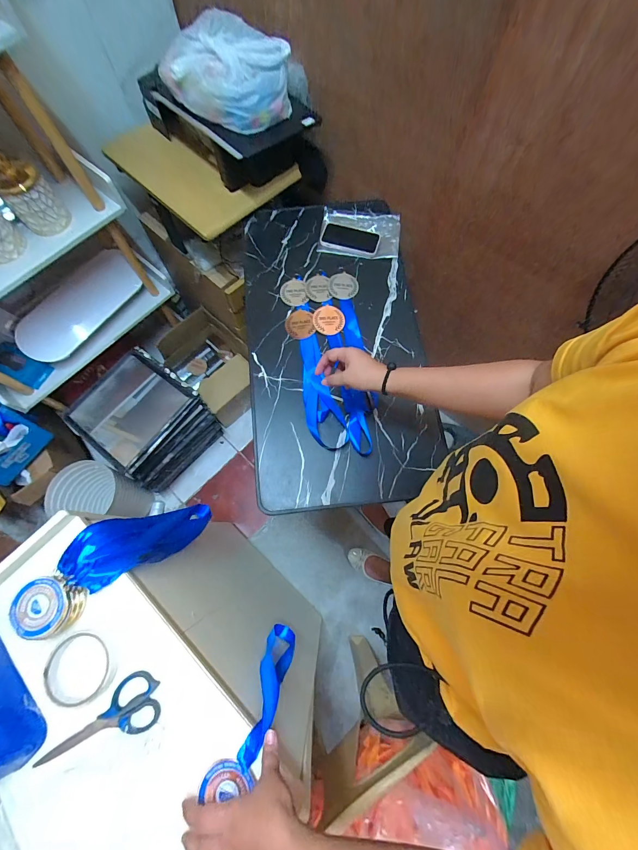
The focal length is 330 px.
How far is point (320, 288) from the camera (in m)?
0.793
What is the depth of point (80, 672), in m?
0.425
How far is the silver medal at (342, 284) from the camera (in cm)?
80.0
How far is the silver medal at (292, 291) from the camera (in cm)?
79.1
